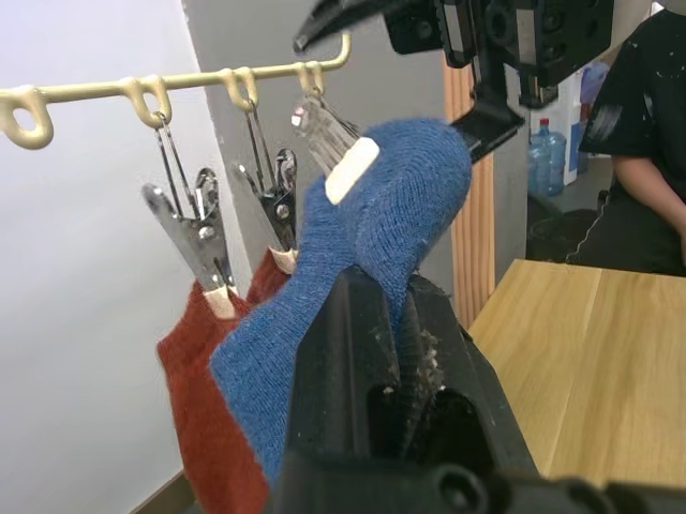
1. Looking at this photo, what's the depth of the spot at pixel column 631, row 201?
~895 millimetres.
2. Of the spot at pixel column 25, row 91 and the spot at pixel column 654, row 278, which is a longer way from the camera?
The spot at pixel column 654, row 278.
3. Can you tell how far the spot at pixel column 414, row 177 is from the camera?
~89 millimetres.
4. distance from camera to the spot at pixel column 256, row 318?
~112 millimetres.
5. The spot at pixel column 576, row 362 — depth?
~448 millimetres.
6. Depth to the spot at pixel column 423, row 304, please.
~80 millimetres.
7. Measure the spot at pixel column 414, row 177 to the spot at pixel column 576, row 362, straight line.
~447 millimetres.
